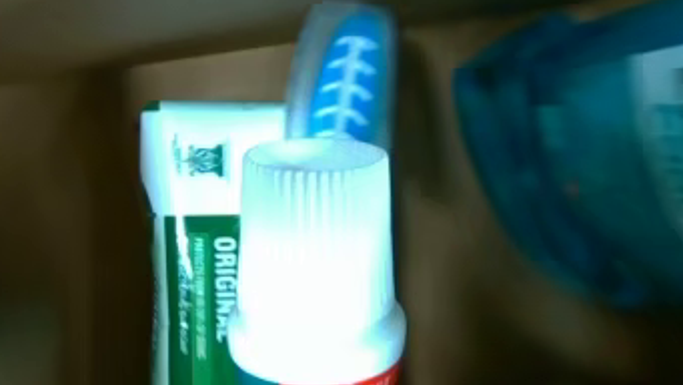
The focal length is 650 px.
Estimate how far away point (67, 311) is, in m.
0.17
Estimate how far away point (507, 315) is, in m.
0.19
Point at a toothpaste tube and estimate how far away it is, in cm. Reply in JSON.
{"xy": [319, 323], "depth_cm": 6.8}
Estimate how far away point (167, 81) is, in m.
0.16
